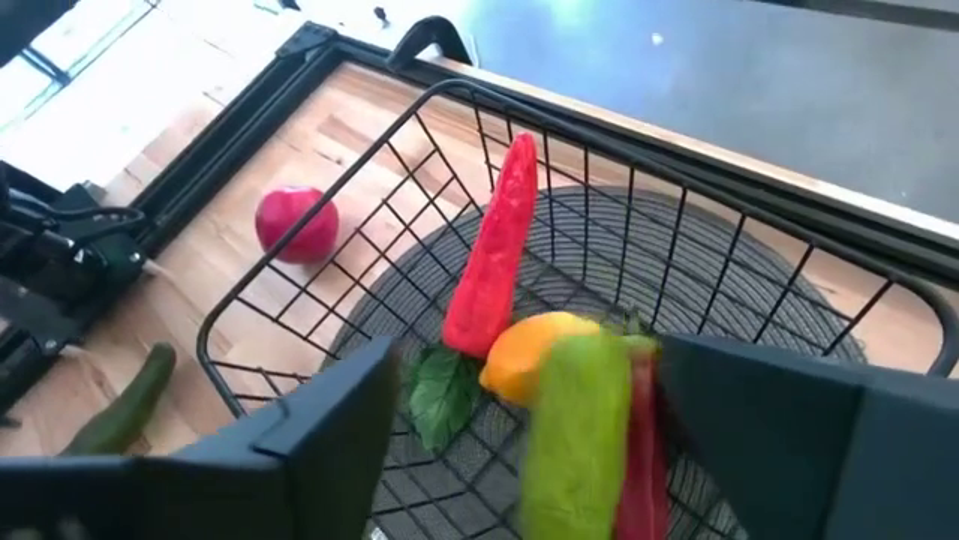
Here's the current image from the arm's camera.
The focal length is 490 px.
Would you say the red pepper at pixel (x=481, y=305) is less than 40 cm from the gripper's fingertips?
Yes
hmm, the basket at pixel (x=651, y=246)... left of my hand or right?
In this image, the basket at pixel (x=651, y=246) sits on the gripper's right.
The green cucumber at pixel (x=108, y=434) or the red tomato at pixel (x=285, y=204) — which is the hand nearer to?
Relative to the fingertips, the closer of the green cucumber at pixel (x=108, y=434) and the red tomato at pixel (x=285, y=204) is the red tomato.
